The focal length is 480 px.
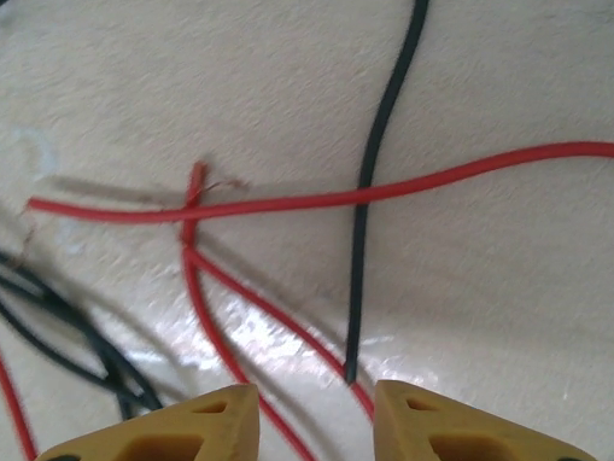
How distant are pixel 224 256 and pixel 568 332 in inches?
3.47

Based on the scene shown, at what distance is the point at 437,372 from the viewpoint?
12.2 centimetres

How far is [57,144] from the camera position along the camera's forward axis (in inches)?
4.83

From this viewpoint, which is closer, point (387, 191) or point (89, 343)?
point (387, 191)

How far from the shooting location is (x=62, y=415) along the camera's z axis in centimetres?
14.1

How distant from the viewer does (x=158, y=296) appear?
128 millimetres

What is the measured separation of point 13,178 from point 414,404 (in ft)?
0.377

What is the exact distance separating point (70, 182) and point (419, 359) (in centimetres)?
10.2

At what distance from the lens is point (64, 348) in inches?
5.34

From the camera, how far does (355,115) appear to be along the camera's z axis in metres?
0.111

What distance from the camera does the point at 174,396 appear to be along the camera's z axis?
5.28 inches

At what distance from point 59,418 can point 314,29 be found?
0.131m

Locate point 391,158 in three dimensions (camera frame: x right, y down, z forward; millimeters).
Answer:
(20, -17, 112)

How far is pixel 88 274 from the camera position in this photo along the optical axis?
130 millimetres

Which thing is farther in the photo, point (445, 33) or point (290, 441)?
point (290, 441)

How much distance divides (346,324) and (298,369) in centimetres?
1.9

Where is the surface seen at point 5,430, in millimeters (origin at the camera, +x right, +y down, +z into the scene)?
(-92, 61, 145)

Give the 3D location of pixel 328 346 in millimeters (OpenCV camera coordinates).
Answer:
(6, 31, 125)

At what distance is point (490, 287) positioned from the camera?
0.116 meters

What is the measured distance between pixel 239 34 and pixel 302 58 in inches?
0.62

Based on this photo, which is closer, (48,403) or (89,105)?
(89,105)
